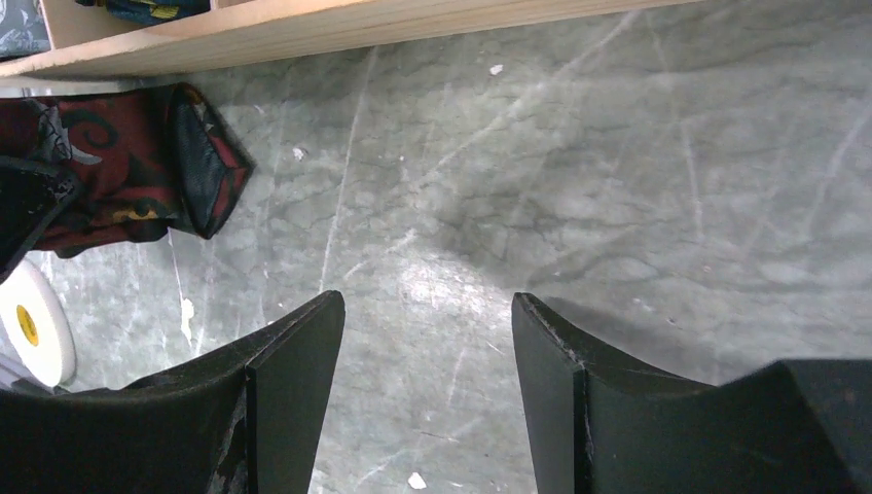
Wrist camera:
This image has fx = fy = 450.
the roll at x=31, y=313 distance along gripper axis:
0.123 meters
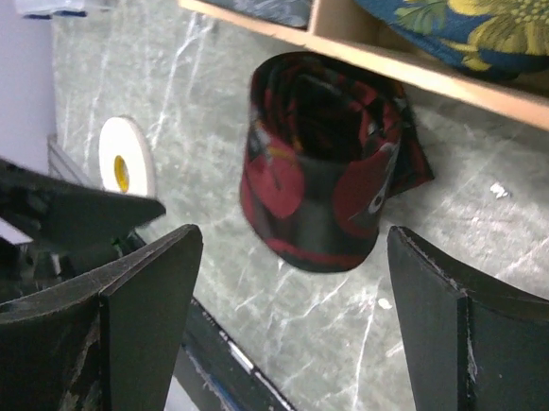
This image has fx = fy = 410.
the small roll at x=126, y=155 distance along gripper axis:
0.219 meters
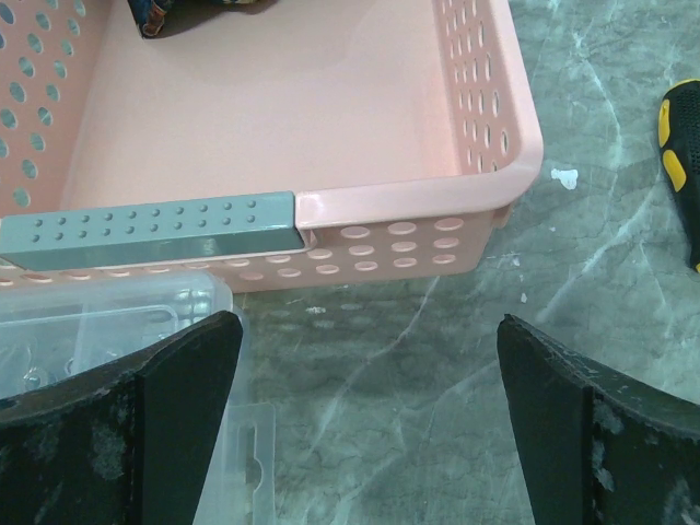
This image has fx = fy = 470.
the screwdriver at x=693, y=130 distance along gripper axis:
0.083 meters
